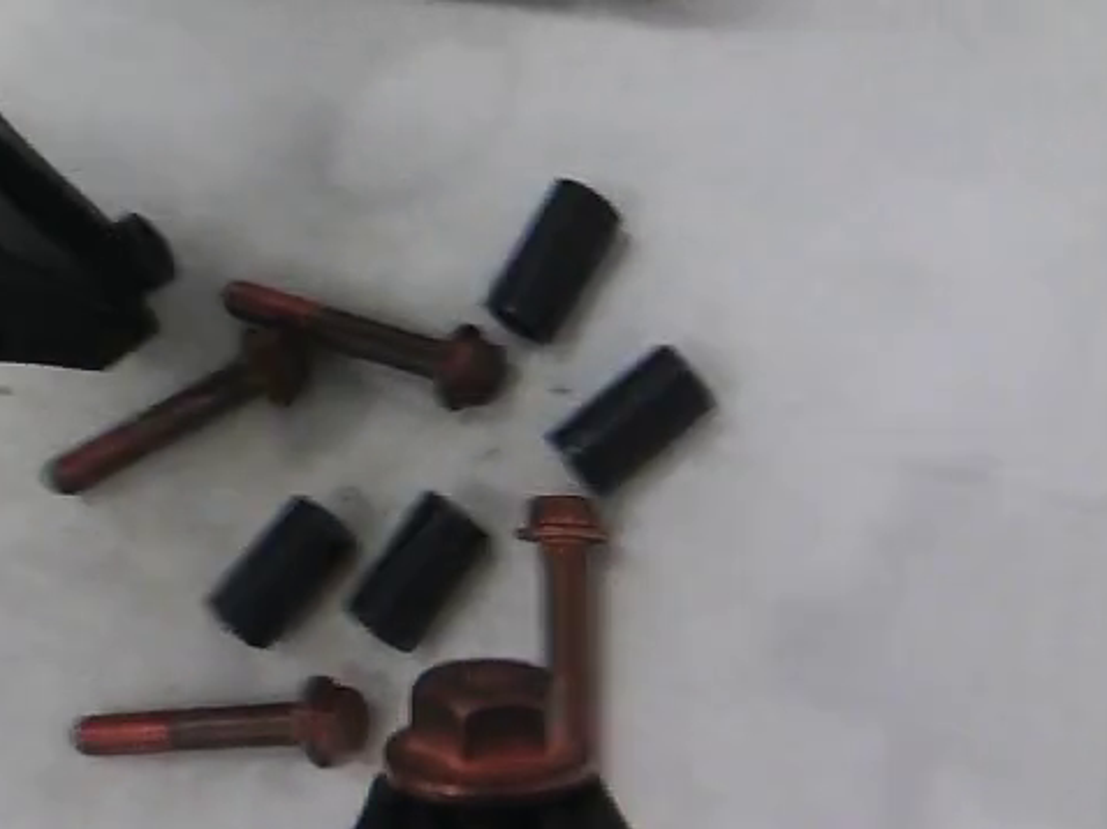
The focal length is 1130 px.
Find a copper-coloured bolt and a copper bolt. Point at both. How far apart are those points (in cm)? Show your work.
Copper-coloured bolt: pixel (272, 369), depth ≈ 26.9 cm
Copper bolt: pixel (566, 526), depth ≈ 24.8 cm
Offset in the image plane ≈ 7.8 cm
Depth offset = 26.9 - 24.8 = 2.1 cm
Total distance = sqrt(offset in the image plane^2 + depth offset^2) = sqrt(7.8^2 + 2.1^2) = 8.1 cm
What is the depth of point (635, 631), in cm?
24.2
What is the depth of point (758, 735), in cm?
23.2
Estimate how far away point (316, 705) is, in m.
0.246
